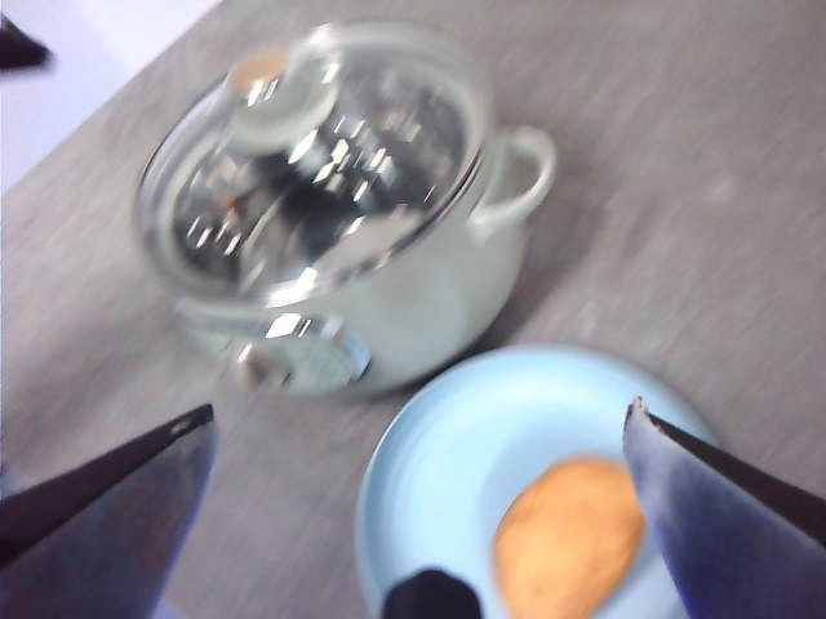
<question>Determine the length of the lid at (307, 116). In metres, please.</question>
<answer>0.227</answer>
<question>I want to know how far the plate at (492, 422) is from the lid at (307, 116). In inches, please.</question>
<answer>8.6</answer>
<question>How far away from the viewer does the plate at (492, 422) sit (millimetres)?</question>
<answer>370</answer>
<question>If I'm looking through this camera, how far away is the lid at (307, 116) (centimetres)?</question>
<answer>34.0</answer>
